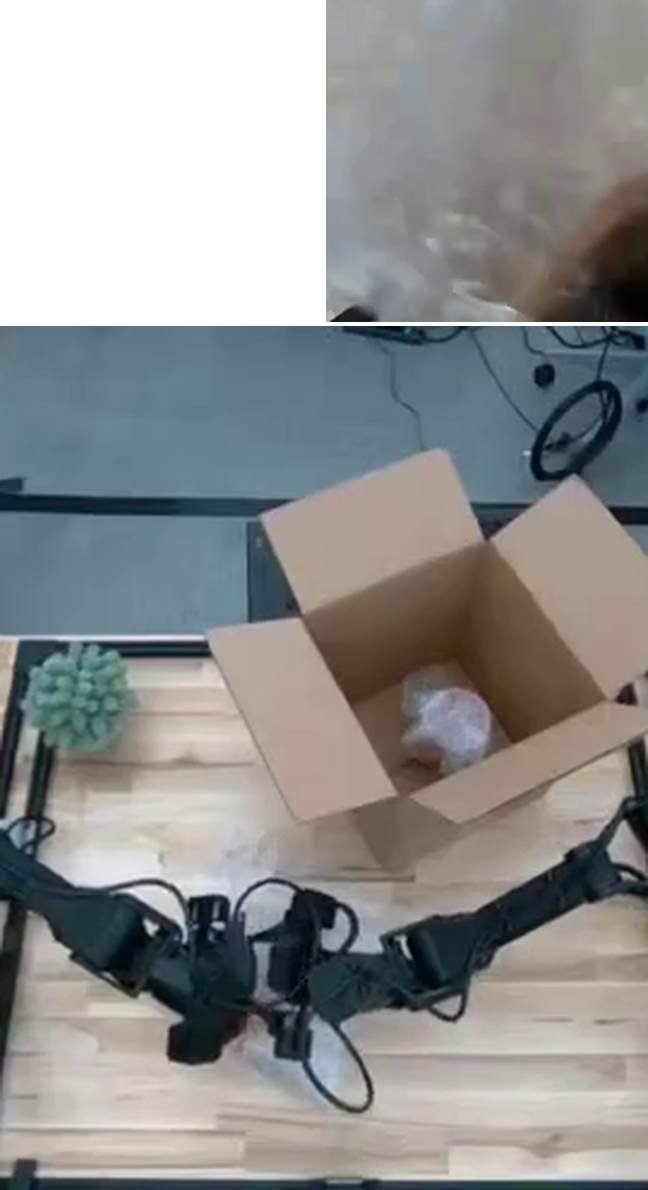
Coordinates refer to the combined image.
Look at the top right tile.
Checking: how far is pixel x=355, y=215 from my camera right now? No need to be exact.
15 centimetres
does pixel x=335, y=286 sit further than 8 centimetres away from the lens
yes
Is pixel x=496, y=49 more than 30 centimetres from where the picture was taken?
no
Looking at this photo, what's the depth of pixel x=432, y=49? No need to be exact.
16 centimetres
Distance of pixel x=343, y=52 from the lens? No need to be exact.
16 centimetres
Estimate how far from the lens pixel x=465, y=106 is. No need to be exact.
15 centimetres
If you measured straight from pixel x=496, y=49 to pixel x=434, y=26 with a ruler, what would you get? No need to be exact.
2 centimetres
